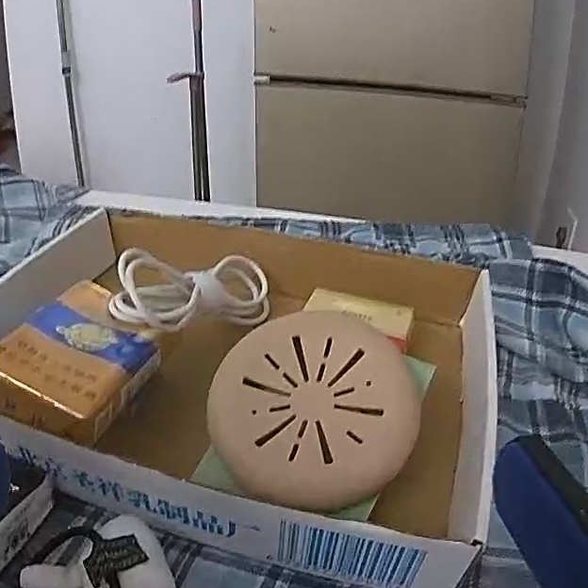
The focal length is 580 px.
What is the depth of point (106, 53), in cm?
163.6
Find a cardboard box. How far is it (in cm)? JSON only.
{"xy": [424, 506], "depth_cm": 21.4}
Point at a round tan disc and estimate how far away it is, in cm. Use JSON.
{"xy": [314, 404], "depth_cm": 21.4}
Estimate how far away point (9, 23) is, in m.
1.644
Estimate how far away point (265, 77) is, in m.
1.073
